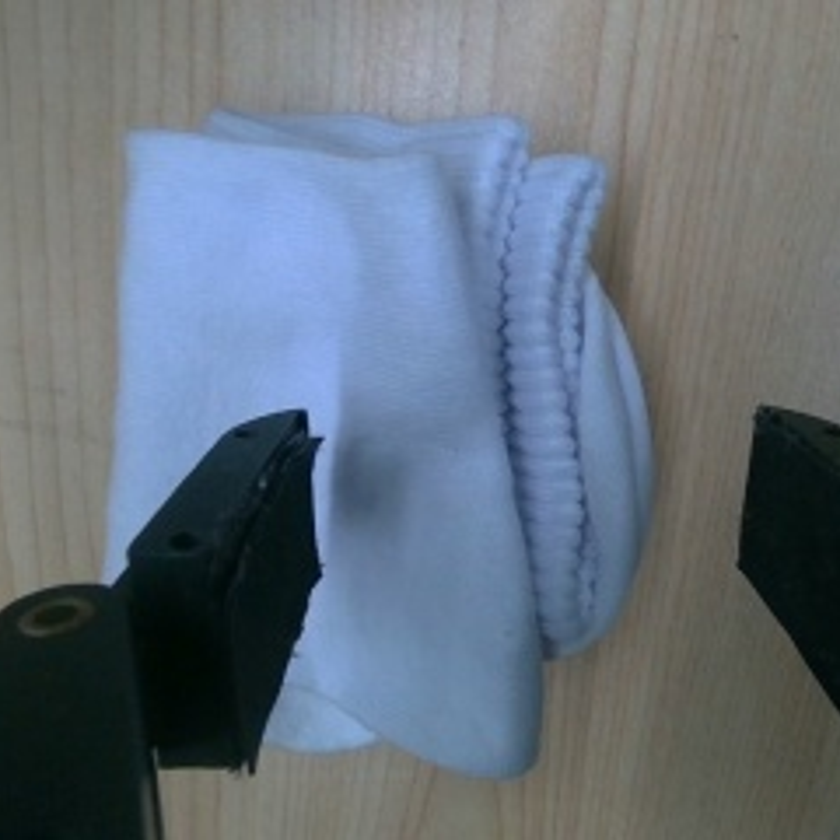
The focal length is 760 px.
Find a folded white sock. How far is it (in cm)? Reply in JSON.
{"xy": [390, 439], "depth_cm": 11.0}
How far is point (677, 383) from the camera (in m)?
0.132
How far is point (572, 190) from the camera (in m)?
0.105
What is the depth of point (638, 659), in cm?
14.6
